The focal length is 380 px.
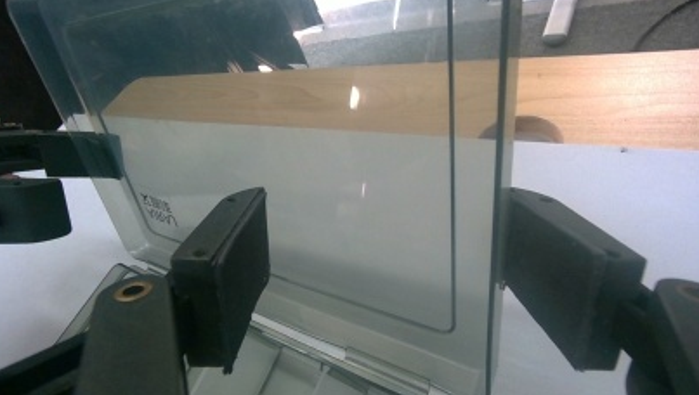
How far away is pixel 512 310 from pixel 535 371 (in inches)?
0.97

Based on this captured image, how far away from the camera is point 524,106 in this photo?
25.0cm

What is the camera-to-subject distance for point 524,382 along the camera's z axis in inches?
5.67

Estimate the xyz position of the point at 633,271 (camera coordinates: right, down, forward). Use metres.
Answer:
(0.050, 0.013, 0.066)

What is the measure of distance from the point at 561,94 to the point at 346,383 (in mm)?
222

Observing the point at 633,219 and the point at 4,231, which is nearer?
the point at 4,231

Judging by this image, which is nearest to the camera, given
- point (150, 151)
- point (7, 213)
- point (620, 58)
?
point (7, 213)

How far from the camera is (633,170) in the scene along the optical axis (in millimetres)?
175

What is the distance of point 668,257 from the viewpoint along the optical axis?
0.15m

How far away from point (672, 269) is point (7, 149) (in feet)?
1.00

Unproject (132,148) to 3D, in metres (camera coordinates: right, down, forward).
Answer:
(-0.108, -0.025, 0.186)

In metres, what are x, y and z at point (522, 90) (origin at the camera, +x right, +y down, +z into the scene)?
(0.119, -0.073, 0.258)

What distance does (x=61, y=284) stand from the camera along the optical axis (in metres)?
0.29

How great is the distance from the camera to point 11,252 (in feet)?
1.12

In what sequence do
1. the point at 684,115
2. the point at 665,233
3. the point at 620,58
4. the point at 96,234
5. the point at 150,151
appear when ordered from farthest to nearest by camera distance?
the point at 96,234 → the point at 620,58 → the point at 684,115 → the point at 150,151 → the point at 665,233

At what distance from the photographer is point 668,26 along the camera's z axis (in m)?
1.09

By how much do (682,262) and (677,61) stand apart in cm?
14.9

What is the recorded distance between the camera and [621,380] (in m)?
0.13

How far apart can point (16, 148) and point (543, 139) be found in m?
0.29

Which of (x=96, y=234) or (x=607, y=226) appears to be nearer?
(x=607, y=226)

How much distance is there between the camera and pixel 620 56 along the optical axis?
24.5 cm

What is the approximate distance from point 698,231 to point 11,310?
431mm

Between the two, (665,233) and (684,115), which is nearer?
(665,233)
